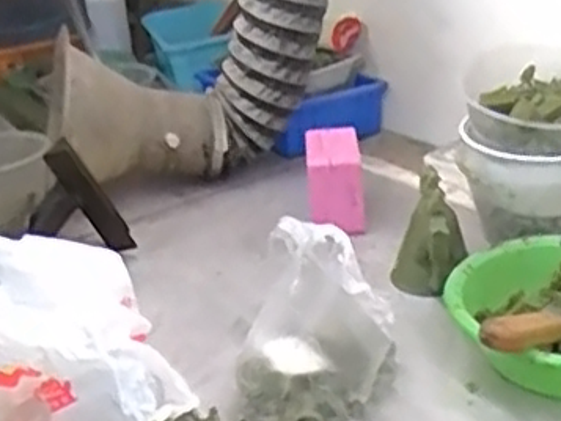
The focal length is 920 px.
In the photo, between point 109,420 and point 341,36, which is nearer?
point 109,420

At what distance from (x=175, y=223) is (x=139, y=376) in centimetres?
40.7

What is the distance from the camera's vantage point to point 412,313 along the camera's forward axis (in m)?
0.845

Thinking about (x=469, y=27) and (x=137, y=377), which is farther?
(x=469, y=27)

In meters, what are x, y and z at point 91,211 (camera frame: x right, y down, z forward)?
(-0.198, 0.001, 0.975)

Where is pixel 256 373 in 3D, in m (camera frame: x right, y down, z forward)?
(-0.017, 0.120, 0.679)

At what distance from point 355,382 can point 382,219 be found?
1.239 feet

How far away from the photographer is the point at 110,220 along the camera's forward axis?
993 millimetres

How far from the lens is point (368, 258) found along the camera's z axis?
957 mm

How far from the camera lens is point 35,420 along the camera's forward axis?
68.9cm

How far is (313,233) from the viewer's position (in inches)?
27.48

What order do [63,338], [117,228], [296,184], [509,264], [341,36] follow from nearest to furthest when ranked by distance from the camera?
[63,338] → [509,264] → [117,228] → [296,184] → [341,36]

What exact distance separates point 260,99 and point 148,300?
330 millimetres

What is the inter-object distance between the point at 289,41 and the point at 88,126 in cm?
24.7

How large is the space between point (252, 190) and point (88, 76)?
247 mm

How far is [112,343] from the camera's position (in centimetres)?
67.7

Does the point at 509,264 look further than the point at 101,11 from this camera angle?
No

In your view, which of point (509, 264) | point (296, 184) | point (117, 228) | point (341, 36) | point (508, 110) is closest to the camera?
point (509, 264)

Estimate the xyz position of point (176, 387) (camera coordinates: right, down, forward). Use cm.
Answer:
(-8.1, 13.9, 72.4)

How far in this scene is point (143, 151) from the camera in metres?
1.096

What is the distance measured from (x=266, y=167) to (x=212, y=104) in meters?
0.124

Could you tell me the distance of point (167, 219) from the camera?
108.3 cm

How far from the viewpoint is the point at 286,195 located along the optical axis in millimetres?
1130
